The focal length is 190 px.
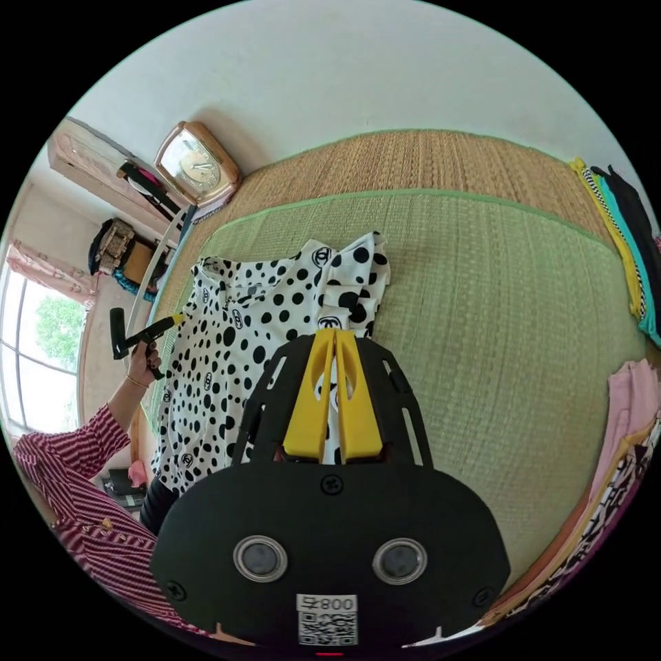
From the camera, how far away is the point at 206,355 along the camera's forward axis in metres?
0.379

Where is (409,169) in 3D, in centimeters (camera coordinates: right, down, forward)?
(14.7, -31.9, 27.2)

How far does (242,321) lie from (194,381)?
21.6 cm

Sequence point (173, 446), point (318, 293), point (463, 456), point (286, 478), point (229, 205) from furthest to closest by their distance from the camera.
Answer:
point (229, 205) > point (173, 446) > point (318, 293) > point (463, 456) > point (286, 478)

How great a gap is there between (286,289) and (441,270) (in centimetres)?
23.2

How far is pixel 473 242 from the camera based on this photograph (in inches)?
8.14

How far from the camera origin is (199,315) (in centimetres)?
42.6

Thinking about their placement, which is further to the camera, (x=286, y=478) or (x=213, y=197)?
(x=213, y=197)

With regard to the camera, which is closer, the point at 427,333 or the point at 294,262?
the point at 427,333

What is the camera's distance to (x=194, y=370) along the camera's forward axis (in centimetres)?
39.1

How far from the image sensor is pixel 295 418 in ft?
0.225

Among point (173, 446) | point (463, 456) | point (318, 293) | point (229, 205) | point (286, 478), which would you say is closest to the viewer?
point (286, 478)

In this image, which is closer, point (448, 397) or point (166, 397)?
point (448, 397)

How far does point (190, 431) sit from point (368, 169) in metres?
0.703

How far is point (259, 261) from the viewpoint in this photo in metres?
0.375

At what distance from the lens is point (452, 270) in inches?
8.46

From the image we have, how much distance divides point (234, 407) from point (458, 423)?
339 mm

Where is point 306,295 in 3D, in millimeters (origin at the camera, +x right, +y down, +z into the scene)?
(-39, -63, 293)

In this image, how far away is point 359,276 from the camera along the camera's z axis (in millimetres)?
248

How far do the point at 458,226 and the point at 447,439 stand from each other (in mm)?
280

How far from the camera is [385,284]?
9.67 inches

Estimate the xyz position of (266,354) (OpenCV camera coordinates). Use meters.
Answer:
(-0.106, 0.029, 0.300)

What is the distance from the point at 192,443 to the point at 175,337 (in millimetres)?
318
